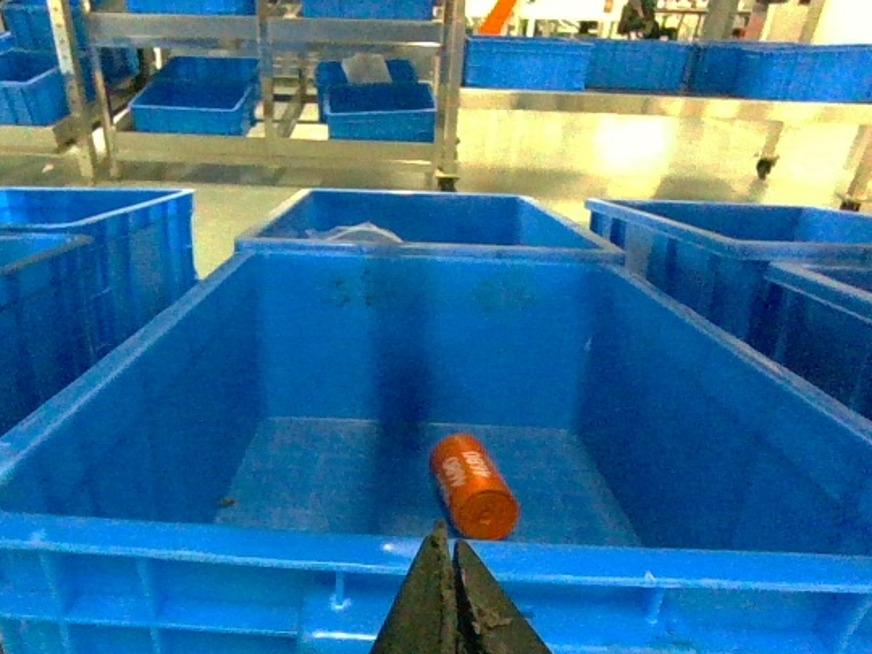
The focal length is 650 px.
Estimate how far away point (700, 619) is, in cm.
17.4
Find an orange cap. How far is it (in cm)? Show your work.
Location: (472, 486)
Edges: (444, 506), (499, 472)
Apparent size = √((499 − 444)² + (506 − 472)²) = 65 px
True size ≈ 4.5 cm
Distance = focal length × true size / apparent size = 650 × 4.5 / 65 = 45.0 cm
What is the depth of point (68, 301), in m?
0.56
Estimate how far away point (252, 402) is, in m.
0.56
